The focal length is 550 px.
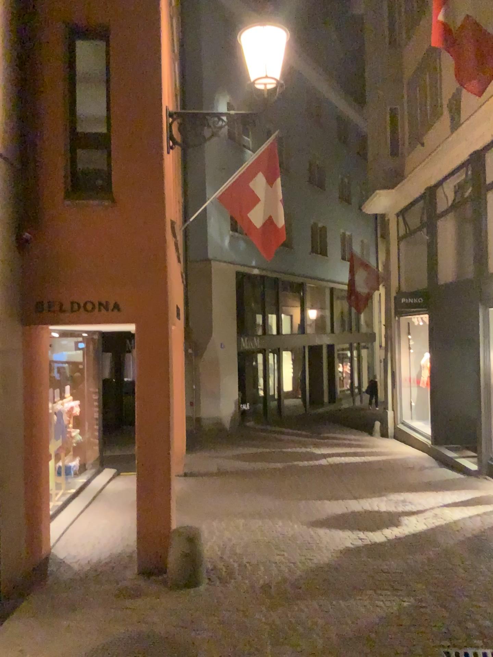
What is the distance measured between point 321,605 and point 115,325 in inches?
108

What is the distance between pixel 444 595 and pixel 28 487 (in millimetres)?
3339

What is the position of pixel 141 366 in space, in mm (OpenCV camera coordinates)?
(-883, 387, 4645)

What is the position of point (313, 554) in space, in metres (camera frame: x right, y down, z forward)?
(0.61, 2.08, 4.89)

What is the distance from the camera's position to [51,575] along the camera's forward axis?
4.38 m

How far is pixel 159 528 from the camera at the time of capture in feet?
14.8

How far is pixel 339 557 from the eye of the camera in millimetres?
4832

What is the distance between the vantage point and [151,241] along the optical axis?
4734 mm

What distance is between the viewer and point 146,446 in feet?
15.2

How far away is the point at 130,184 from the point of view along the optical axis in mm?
4738

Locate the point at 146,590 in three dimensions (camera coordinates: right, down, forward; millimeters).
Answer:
(-748, 2032, 4141)

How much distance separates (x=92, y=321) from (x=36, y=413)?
89 cm

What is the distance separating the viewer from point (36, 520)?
175 inches

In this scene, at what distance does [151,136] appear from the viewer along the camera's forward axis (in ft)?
15.6

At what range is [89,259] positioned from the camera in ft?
15.4

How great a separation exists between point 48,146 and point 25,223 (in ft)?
2.26

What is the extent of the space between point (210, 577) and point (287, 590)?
0.65 metres
